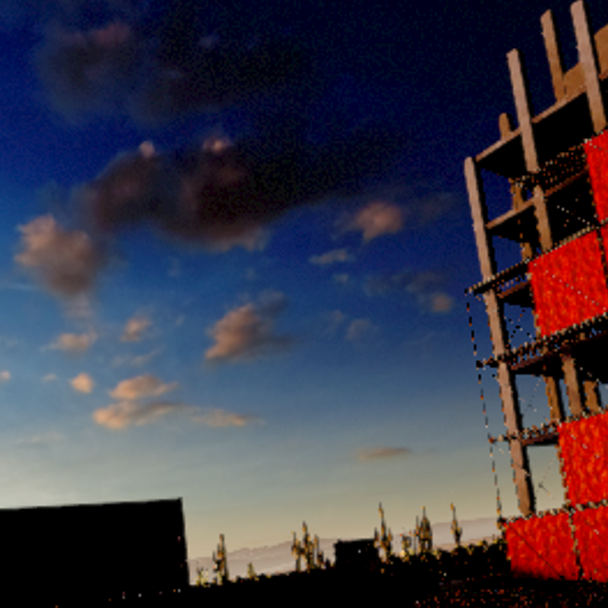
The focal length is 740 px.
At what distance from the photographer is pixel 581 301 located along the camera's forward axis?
32467 mm

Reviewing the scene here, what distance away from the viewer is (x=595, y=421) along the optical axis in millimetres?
30847

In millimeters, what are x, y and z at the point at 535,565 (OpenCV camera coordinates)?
(10961, 12223, 32184)

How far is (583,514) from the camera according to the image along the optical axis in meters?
30.6

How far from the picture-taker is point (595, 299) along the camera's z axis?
31.9 m

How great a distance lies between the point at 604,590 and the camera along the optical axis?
26.2 m

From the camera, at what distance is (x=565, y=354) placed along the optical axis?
115ft

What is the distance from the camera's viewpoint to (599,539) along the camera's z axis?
2968 centimetres

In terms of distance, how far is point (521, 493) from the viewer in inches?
1409

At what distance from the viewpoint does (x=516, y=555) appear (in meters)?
33.1

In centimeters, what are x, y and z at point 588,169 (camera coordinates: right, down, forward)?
(1390, -630, 3593)
